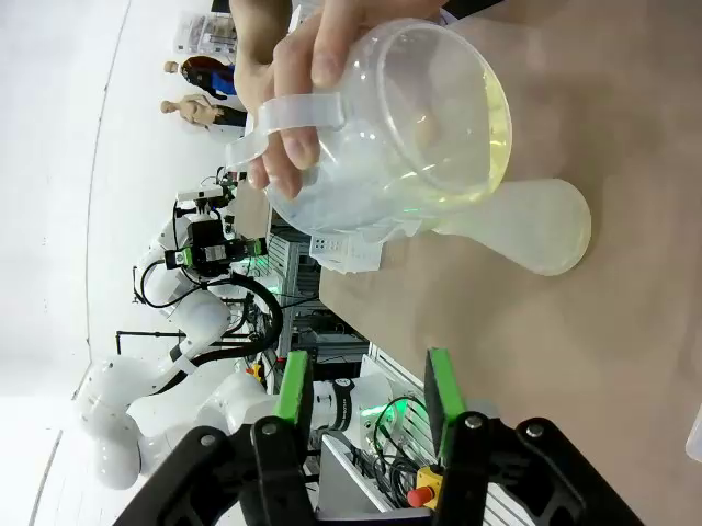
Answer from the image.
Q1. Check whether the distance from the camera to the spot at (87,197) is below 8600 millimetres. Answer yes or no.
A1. Yes.

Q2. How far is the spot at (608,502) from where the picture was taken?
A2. 66 millimetres.

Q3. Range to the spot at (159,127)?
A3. 3990 millimetres.

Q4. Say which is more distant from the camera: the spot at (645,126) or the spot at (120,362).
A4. The spot at (120,362).

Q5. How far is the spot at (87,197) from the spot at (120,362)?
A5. 4349 millimetres.

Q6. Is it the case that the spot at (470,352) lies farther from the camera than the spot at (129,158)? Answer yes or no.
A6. No.

